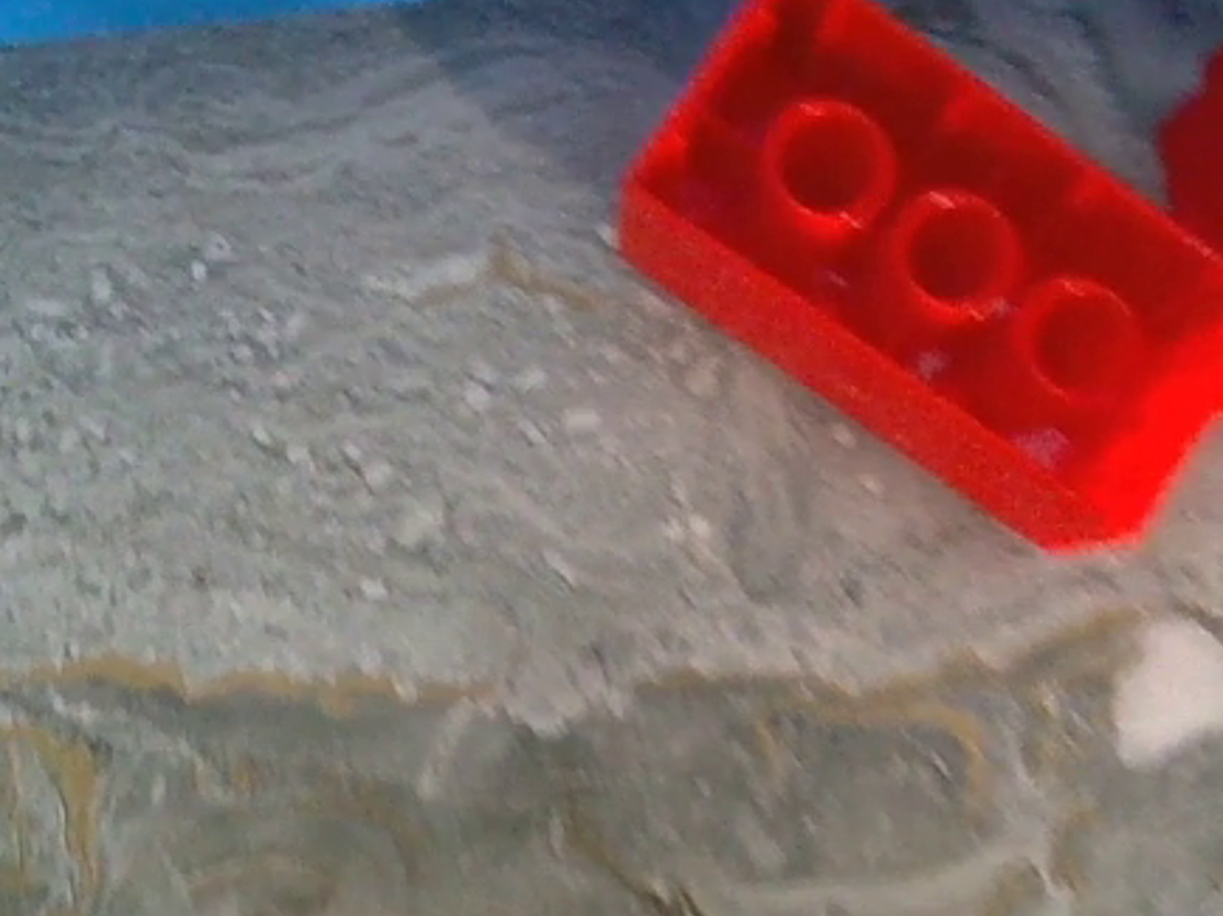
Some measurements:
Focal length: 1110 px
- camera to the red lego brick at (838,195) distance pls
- 4.6 inches.
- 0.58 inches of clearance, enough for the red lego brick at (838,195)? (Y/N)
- N.
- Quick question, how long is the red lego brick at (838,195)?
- 2.5 inches.
